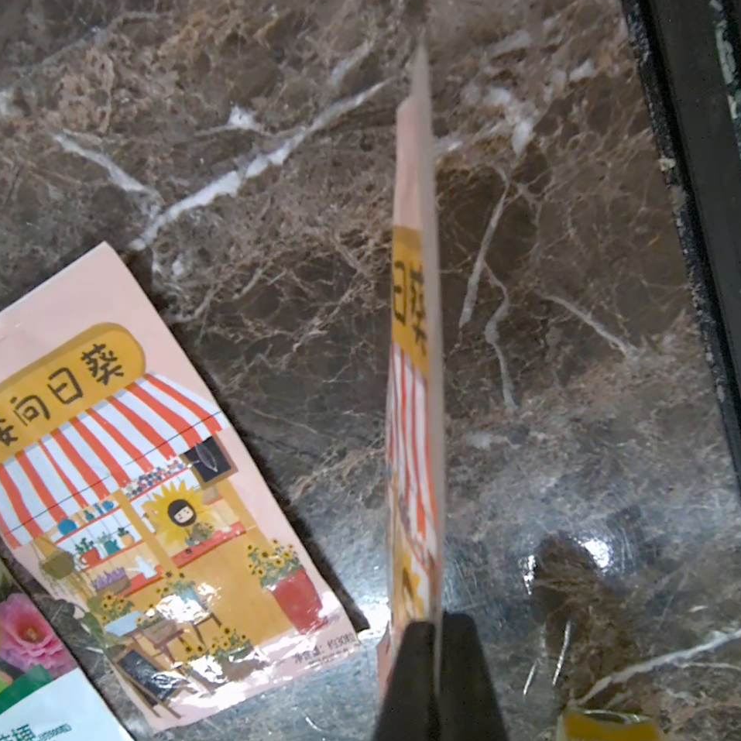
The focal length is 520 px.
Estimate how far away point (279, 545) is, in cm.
20.5
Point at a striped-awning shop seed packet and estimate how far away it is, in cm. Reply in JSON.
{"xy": [77, 416], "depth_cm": 19.6}
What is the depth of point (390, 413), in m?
0.180
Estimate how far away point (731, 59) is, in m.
0.200
